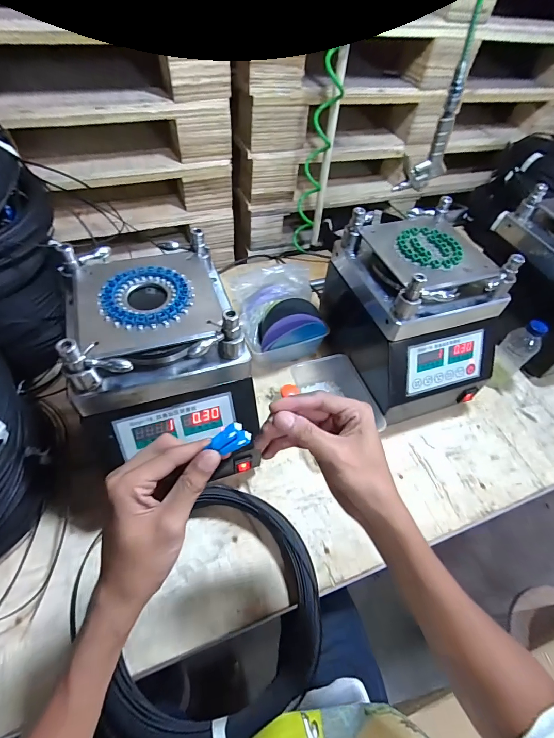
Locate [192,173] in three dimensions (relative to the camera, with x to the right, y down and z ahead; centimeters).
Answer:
(-19.9, -45.8, 83.2)

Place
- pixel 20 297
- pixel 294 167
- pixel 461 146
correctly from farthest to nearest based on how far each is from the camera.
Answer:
1. pixel 461 146
2. pixel 294 167
3. pixel 20 297

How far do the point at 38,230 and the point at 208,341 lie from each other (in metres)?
0.412

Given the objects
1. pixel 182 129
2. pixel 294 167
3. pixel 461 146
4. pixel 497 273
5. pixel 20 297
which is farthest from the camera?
pixel 461 146

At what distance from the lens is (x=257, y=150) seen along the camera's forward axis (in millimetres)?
835

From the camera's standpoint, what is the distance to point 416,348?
1.851 feet

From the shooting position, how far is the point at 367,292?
578 mm

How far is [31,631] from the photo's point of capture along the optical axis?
45.9 centimetres

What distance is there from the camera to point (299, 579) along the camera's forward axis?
49.7 centimetres

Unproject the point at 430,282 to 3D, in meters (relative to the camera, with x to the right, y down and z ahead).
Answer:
(0.237, -0.134, 0.548)

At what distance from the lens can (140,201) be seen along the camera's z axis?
89.7 centimetres

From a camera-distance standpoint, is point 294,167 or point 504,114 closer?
point 294,167

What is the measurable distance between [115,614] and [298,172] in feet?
3.167

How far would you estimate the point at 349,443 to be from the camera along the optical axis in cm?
30.7

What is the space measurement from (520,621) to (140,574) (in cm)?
140.1

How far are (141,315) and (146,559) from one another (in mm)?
275

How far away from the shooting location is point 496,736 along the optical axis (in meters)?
0.299

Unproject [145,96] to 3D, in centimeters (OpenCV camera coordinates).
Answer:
(-26.5, -55.1, 71.8)

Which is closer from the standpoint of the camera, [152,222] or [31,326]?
[31,326]

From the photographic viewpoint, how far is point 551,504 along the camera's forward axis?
140.3cm

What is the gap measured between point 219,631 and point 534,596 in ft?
4.208

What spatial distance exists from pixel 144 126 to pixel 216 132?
190 mm
